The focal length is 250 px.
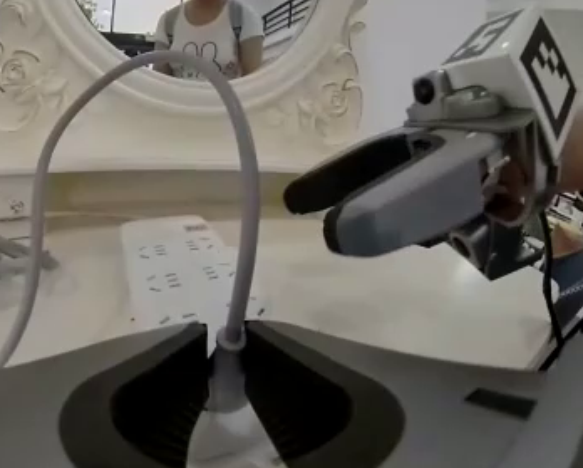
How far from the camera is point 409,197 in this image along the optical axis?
0.10 m

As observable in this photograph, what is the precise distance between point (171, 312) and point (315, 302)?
0.419 feet

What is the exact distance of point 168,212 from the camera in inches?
12.55

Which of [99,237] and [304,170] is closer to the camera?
[99,237]

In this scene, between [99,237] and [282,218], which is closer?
[99,237]

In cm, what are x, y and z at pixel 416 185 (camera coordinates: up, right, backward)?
(1.7, 4.9, -9.6)

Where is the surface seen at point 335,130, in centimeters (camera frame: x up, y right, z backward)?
(19.2, 9.0, -46.1)

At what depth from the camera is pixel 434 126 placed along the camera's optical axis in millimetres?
150

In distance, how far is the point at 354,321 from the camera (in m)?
0.22

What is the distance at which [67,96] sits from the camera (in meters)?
0.22

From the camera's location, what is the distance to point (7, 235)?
0.539 feet

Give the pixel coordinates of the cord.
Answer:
(250, 170)

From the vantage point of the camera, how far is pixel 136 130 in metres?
0.28

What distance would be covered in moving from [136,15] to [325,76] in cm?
452.4

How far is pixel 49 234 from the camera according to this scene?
0.20 meters

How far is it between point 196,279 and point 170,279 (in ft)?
0.06

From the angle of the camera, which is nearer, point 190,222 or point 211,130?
point 190,222

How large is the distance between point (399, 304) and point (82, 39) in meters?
0.48
